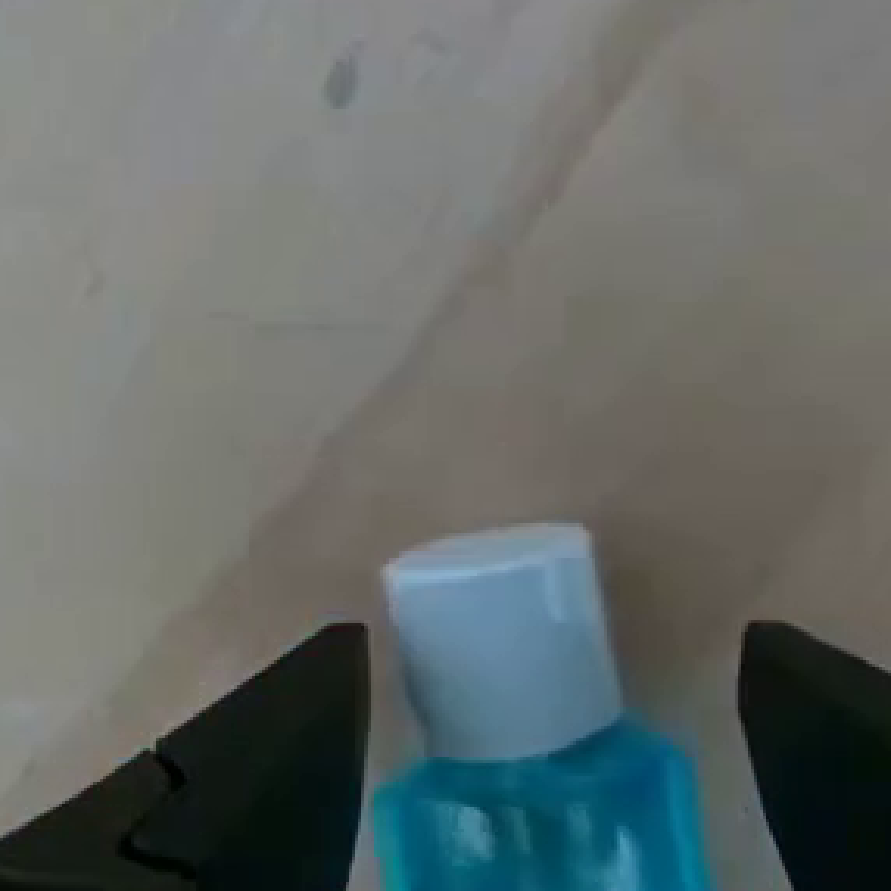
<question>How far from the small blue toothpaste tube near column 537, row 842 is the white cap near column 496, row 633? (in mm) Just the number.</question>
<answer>23</answer>
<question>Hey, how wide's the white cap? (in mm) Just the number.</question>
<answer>23</answer>
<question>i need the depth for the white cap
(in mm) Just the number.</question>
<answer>106</answer>
